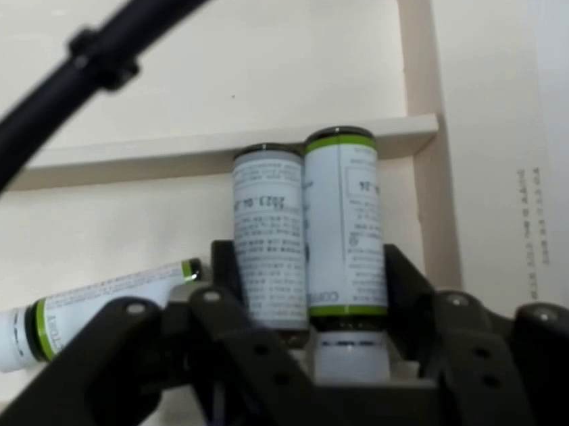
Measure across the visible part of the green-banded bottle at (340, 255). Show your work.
Physical size ~ 2.4 cm
Endpoints: (307, 257), (383, 253)
Size in the image = sqrt((383 - 307)**2 + (257 - 253)**2) = 76 px
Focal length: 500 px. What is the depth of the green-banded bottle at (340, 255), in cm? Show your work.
Depth = focal length * physical size / size in the image = 500 * 2.4 / 76 = 15.8 cm
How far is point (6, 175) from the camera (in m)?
0.093
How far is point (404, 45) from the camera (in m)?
0.195
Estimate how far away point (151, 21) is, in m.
0.091
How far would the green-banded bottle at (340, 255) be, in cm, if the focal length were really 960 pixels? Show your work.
Depth = focal length * physical size / size in the image = 960 * 2.4 / 76 = 30.3 cm
